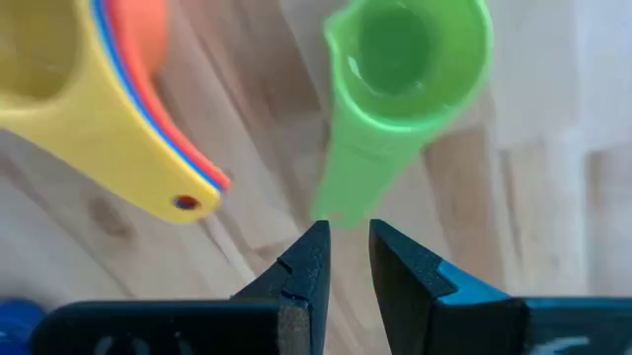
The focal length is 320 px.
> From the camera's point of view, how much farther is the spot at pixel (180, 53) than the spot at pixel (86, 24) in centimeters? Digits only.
6.3
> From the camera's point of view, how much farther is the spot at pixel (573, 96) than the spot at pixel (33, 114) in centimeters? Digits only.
6.7
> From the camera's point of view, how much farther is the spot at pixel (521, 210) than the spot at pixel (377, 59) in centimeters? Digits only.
4.8
